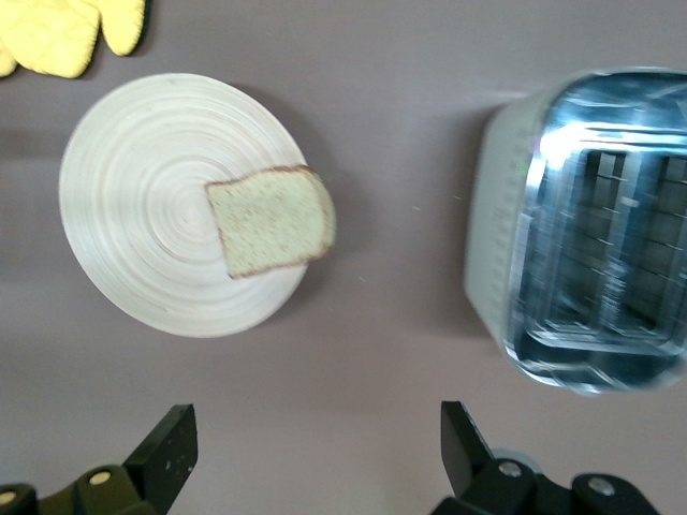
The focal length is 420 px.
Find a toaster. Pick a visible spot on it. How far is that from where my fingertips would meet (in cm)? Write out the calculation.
Where the fingertips would meet: at (318, 410), depth ~ 16.4 cm
Toaster: at (575, 263), depth ~ 35.2 cm
Forward = object depth - fingertip depth = 35.2 - 16.4 = 18.8 cm
Right of the fingertips ~ 20.7 cm
Down from the fingertips ~ -5.6 cm
Straight-line distance = sqrt(forward**2 + right**2 + down**2) = sqrt(18.8**2 + 20.7**2 + (-5.6)**2) = 28.5 cm
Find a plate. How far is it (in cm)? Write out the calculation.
Position in the image: (170, 133)
Edges: (180, 74), (183, 335)
Apparent span = sqrt((183 - 180)**2 + (335 - 74)**2) = 261 px
Physical span ~ 31.1 cm
Depth = focal length * physical span / apparent span = 420 * 31.1 / 261 = 50.0 cm
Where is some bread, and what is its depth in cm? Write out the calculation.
Position in the image: (275, 219)
Edges: (219, 232), (332, 205)
Apparent span = sqrt((332 - 219)**2 + (232 - 205)**2) = 116 px
Physical span ~ 13.5 cm
Depth = focal length * physical span / apparent span = 420 * 13.5 / 116 = 48.9 cm
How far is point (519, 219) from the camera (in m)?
0.316
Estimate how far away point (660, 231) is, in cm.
32.5
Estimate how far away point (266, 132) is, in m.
0.464
